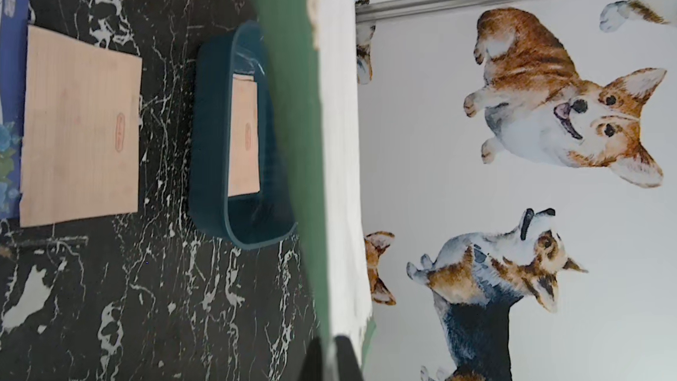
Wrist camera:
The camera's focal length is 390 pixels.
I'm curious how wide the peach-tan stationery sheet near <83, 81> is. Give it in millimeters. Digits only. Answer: 93
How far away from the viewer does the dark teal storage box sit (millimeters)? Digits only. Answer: 532
